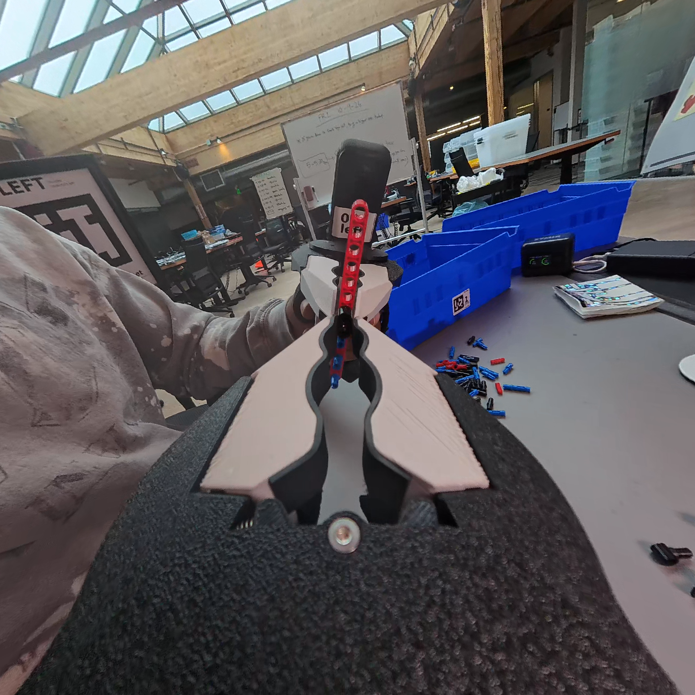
Is the surface at (x=285, y=219) nearer than 7000 millimetres to the camera or not? Answer yes or no.
Answer:
Yes.
ok so the surface at (x=197, y=409) and the surface at (x=589, y=272), which one is further away from the camera in this shot
Answer:
The surface at (x=197, y=409).
I'm trying to tell which is farther from the camera, the surface at (x=356, y=689) or the surface at (x=351, y=239).
Answer:
The surface at (x=351, y=239).
